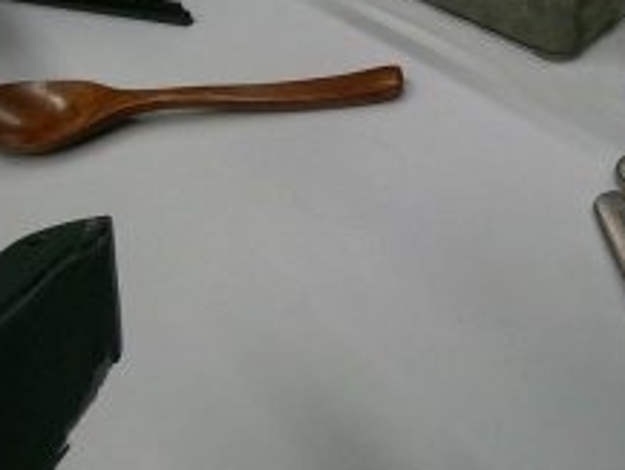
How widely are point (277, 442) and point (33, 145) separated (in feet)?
0.52

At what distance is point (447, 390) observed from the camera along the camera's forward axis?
16.1 cm

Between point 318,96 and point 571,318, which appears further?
point 318,96

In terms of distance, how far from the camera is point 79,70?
296 mm

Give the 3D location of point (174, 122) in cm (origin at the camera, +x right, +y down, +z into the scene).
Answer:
(-5.6, -4.6, 25.5)

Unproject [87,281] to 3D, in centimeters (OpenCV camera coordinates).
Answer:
(-2.6, 0.5, 7.6)

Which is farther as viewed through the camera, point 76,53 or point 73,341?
point 76,53

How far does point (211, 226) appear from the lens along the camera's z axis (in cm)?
21.5

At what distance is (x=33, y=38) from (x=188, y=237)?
0.18 meters

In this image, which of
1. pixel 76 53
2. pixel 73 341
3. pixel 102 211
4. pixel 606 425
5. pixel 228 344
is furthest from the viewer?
pixel 76 53

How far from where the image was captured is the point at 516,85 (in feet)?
0.74

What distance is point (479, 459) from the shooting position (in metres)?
0.15

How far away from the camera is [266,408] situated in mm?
169

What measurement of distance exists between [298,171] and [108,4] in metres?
0.17

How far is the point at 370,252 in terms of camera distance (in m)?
0.19

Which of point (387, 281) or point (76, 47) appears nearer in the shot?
point (387, 281)

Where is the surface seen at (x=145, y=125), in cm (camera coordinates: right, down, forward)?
(-6.8, -4.5, 25.8)

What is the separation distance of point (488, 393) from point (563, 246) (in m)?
0.05

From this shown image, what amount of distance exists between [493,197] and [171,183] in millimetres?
115

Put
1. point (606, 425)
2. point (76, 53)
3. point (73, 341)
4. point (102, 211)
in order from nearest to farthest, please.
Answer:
point (73, 341)
point (606, 425)
point (102, 211)
point (76, 53)

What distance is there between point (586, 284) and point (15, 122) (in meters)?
0.22

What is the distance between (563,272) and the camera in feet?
0.57

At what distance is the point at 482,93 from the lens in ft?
0.75
